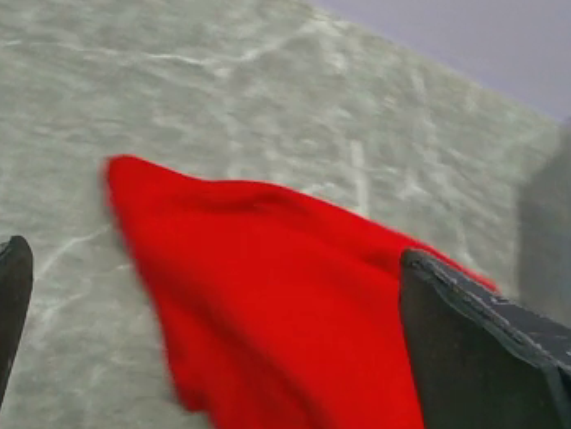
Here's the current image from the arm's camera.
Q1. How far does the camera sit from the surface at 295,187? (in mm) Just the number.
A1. 537

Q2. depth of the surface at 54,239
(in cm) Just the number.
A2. 41.1

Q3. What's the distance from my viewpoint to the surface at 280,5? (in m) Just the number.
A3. 0.648

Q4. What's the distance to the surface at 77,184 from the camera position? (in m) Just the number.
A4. 0.439

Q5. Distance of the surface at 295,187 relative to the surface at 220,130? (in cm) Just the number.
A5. 7.9

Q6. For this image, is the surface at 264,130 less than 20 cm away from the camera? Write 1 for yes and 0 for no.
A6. 0

